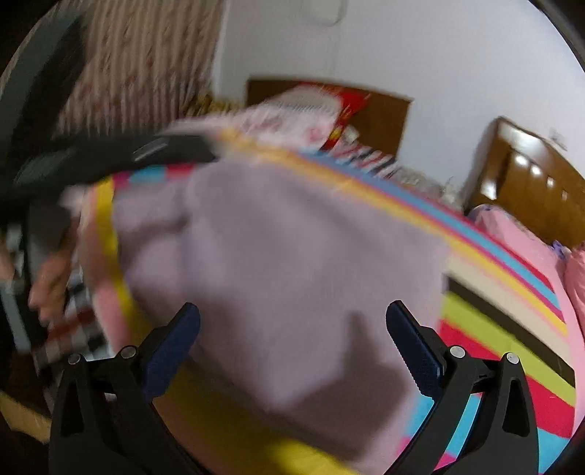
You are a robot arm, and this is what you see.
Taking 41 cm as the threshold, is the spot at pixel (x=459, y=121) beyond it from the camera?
yes
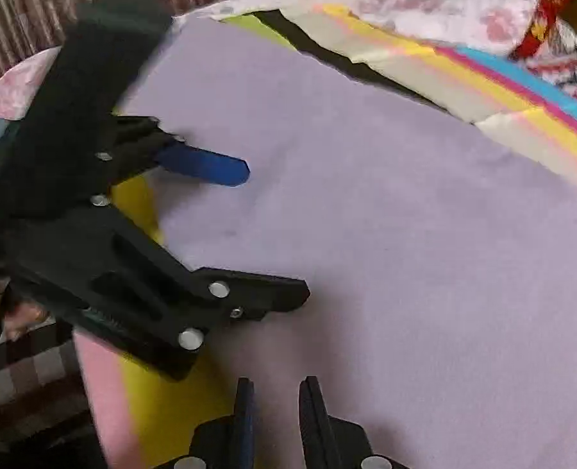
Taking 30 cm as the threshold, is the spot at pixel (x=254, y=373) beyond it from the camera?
no
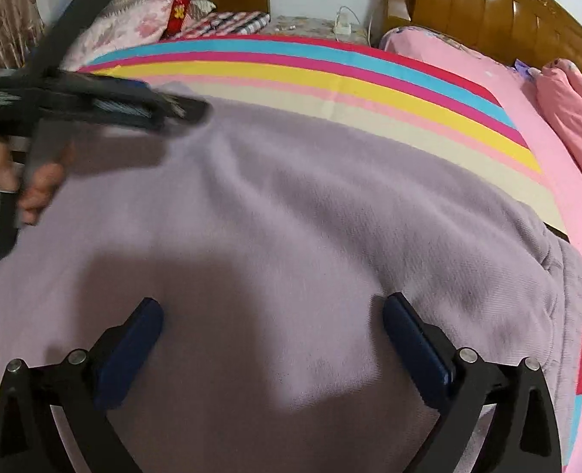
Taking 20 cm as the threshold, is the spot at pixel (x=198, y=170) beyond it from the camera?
no
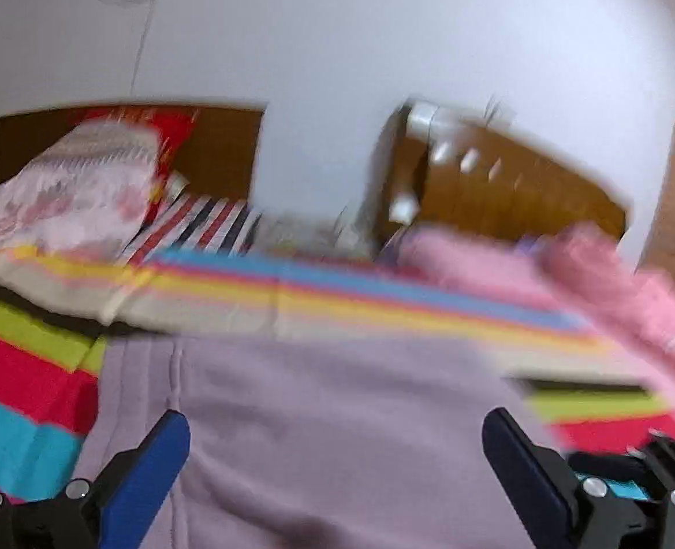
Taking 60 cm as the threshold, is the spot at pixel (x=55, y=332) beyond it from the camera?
no
